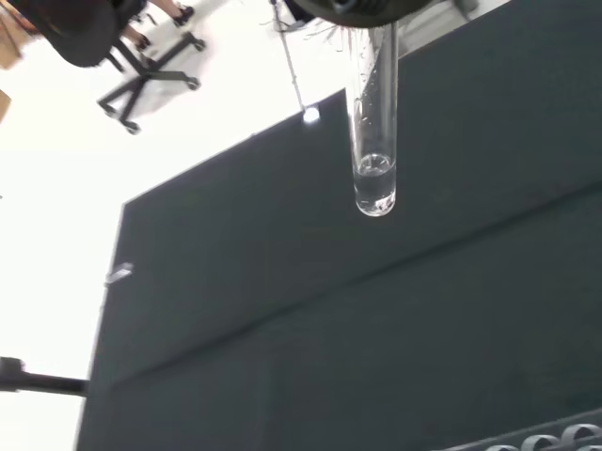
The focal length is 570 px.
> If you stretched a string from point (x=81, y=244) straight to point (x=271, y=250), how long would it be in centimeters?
240.4 cm
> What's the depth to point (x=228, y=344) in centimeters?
63.0 cm
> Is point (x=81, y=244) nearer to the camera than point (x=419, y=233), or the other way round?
Point (x=419, y=233)
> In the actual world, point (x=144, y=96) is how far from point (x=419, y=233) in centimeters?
332.0 cm
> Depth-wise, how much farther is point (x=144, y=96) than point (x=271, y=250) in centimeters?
291.4 cm
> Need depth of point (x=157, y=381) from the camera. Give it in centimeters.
65.4 cm
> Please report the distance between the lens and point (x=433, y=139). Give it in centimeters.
66.2 cm
